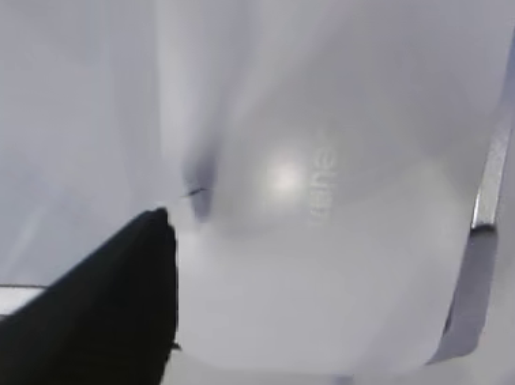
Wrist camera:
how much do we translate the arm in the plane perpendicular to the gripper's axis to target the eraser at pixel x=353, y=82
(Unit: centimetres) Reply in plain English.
0.1 centimetres right and 2.8 centimetres up to line up with the eraser at pixel x=353, y=82.
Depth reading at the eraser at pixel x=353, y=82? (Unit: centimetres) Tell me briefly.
Roughly 12.1 centimetres from the viewpoint.
